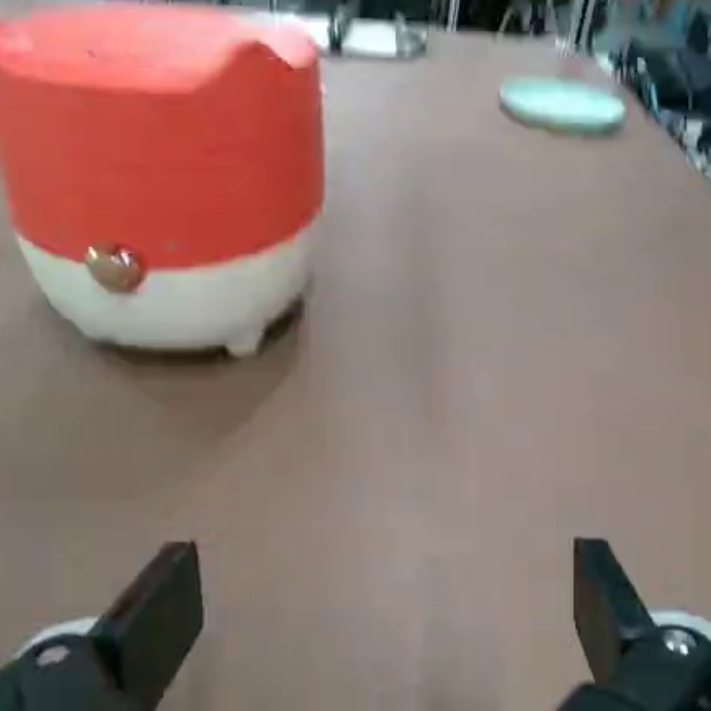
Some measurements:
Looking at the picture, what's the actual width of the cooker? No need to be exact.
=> About 17 cm.
